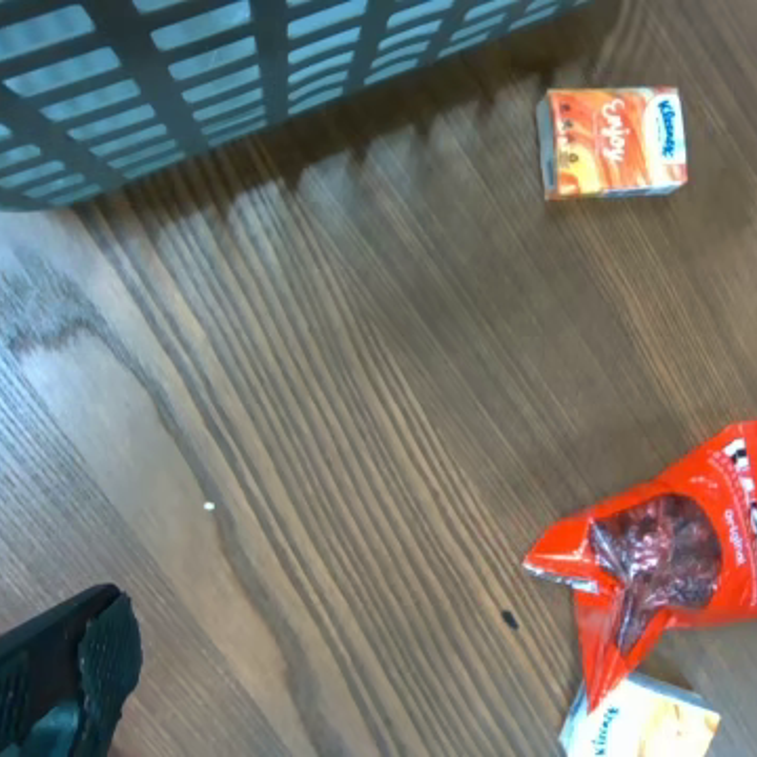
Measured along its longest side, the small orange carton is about 7.7 cm.
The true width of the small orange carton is 5.4 cm.
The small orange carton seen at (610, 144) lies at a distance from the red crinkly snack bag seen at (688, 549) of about 21.1 cm.
